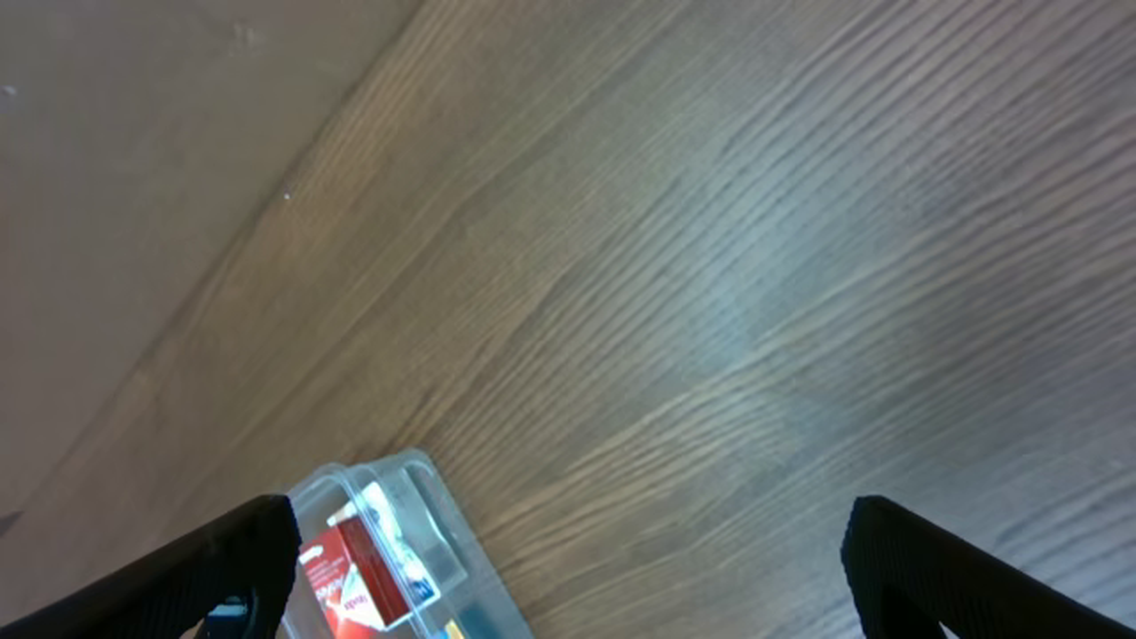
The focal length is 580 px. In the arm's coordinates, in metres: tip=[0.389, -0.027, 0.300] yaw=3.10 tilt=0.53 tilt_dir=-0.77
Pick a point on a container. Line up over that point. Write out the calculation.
Container: pixel (387, 494)
Going straight down, the gripper lands at: (755, 337)
Gap right in the picture ≈ -0.251 m
Gap up in the picture ≈ -0.126 m
Picture right, in the arm's axes = (cos(yaw), sin(yaw)) = (cos(3.10), sin(3.10)) = (-0.999, 0.042)
Picture up, in the arm's axes = (-sin(yaw), cos(yaw)) = (-0.042, -0.999)
Move = gap right * picture right + gap up * picture up = -0.251 * (-0.999, 0.042) + (-0.126) * (-0.042, -0.999) = (0.256, 0.115) m
Goal = tip + move = (0.389, -0.027) + (0.256, 0.115) = (0.645, 0.088) m
Distance to move = sqrt(0.256^2 + 0.115^2) = 0.281 m
Lined up already (within 0.02 m)? 0.281 >= 0.02, so no
